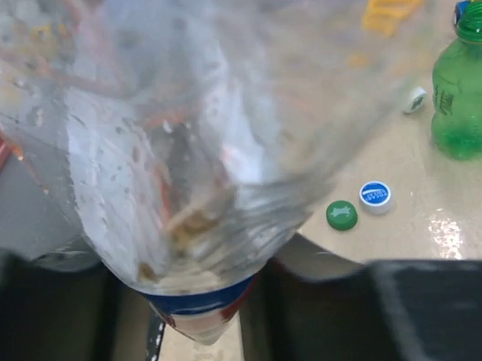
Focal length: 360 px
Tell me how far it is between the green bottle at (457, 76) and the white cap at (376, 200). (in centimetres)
Roughly 13.2 cm.

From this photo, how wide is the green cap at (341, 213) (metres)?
About 0.029 m.

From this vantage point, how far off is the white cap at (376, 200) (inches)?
13.9 in or so.

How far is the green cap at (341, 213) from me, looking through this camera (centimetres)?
It's roughly 36.2 cm from the lens.

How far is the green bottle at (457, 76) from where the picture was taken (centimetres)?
It's roughly 29.0 cm from the lens.

